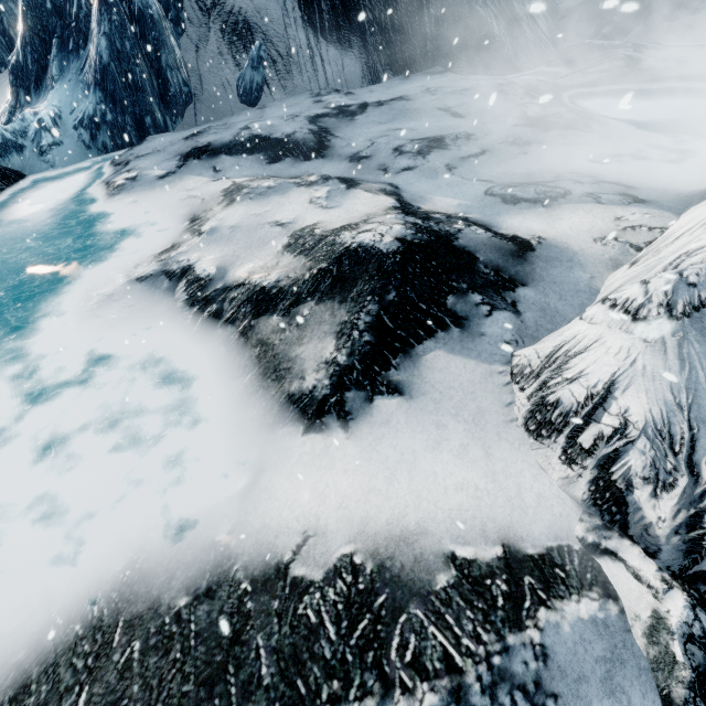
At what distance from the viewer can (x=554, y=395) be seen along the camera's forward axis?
325 cm

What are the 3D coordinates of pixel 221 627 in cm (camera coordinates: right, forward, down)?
(-95, 253, 197)

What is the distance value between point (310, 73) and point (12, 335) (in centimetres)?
1559

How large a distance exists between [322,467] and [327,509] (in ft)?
1.41

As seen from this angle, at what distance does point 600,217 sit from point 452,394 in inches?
186

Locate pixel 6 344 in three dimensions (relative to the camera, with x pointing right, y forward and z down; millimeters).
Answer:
(-5724, 5824, -137)

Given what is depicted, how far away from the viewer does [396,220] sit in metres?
5.67

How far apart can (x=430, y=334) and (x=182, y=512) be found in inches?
130

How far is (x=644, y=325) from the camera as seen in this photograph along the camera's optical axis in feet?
10.5

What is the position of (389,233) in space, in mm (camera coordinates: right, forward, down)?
(547, 5227, -1772)

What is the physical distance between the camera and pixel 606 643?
7.66ft

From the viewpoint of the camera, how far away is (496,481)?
10.6 ft

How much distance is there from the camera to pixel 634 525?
8.97 feet

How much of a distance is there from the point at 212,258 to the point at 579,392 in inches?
232

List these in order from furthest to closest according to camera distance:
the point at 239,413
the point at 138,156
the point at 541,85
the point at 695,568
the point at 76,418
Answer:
the point at 541,85 > the point at 138,156 > the point at 76,418 > the point at 239,413 > the point at 695,568

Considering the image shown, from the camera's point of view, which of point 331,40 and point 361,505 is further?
point 331,40

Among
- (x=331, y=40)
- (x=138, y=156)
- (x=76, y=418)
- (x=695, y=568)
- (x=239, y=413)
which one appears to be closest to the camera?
(x=695, y=568)

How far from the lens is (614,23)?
20.8 m

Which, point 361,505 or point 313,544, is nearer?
point 313,544

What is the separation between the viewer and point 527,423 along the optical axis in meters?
3.48

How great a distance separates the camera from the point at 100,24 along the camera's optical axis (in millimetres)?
13312

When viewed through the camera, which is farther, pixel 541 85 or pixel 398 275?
pixel 541 85

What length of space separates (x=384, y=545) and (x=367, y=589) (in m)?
0.35
